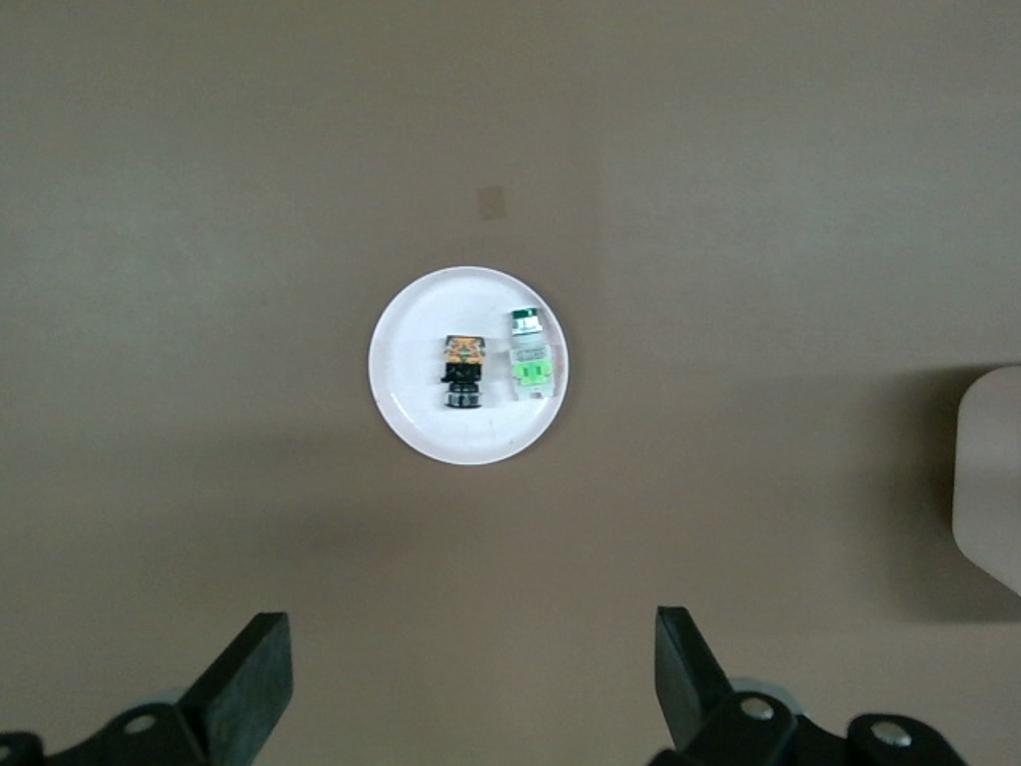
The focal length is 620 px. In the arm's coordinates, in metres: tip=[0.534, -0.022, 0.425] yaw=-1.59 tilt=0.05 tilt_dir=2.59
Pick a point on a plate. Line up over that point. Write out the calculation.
Plate: at (466, 299)
Going straight down, the gripper lands at: (517, 395)
Gap right in the picture ≈ -0.046 m
Gap up in the picture ≈ 0.091 m
Picture right, in the arm's axes = (cos(yaw), sin(yaw)) = (cos(-1.59), sin(-1.59)) = (-0.019, -1.000)
Picture up, in the arm's axes = (-sin(yaw), cos(yaw)) = (1.000, -0.019)
Move = gap right × picture right + gap up × picture up = -0.046 × (-0.019, -1.000) + 0.091 × (1.000, -0.019) = (0.092, 0.044) m
Goal = tip + move = (0.534, -0.022) + (0.092, 0.044) = (0.626, 0.022) m
Distance to move = √(0.092² + 0.044²) = 0.102 m
Lined up before moving (within 0.02 m)? 0.102 ≥ 0.02, so no
